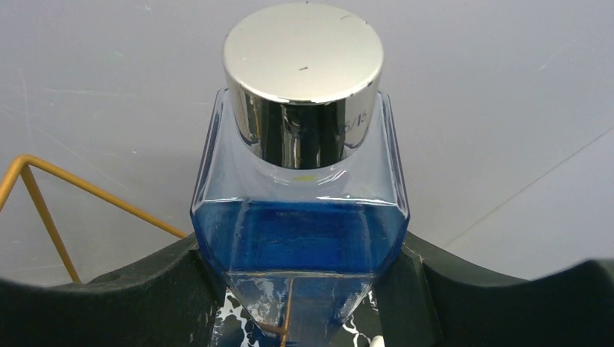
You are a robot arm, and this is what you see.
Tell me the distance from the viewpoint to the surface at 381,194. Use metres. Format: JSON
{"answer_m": 0.083}
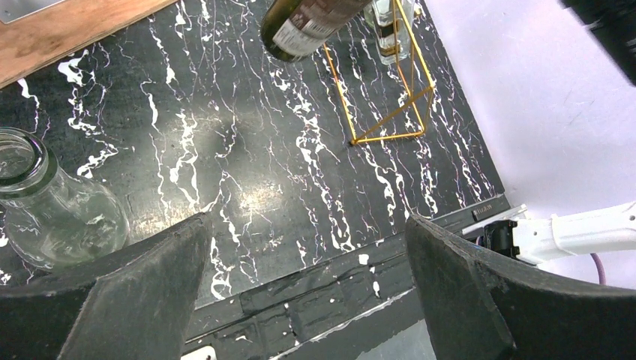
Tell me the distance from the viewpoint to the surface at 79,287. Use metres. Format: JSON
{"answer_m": 0.066}
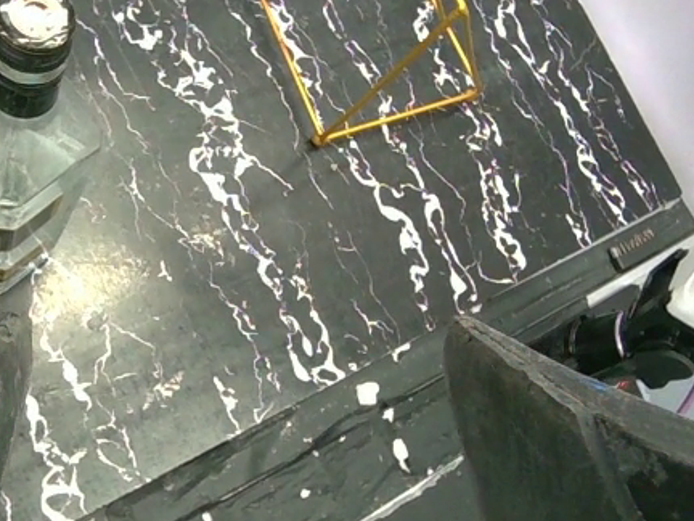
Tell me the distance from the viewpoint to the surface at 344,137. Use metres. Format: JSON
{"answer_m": 0.623}
